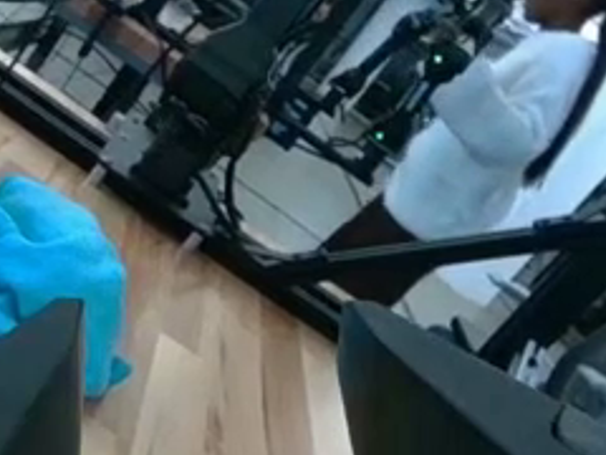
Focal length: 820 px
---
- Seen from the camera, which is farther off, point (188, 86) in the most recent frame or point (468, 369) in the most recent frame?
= point (188, 86) in the most recent frame
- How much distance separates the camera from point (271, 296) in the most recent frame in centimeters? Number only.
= 80.5
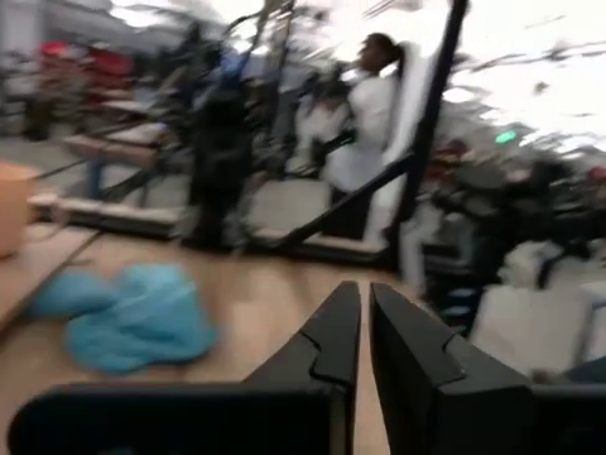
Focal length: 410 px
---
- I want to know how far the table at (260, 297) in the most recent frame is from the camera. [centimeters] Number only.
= 61.1
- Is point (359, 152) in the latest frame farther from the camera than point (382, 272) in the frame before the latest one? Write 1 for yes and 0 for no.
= 1
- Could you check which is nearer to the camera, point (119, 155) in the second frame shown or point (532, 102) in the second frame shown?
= point (119, 155) in the second frame shown
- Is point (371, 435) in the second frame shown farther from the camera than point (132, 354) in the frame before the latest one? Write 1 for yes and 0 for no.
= 0
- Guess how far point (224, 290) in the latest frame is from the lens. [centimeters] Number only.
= 61.2
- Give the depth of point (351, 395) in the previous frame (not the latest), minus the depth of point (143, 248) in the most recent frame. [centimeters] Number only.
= -60.9
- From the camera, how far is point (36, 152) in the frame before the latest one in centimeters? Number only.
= 70.0
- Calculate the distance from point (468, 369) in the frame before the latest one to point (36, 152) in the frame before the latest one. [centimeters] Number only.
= 66.8
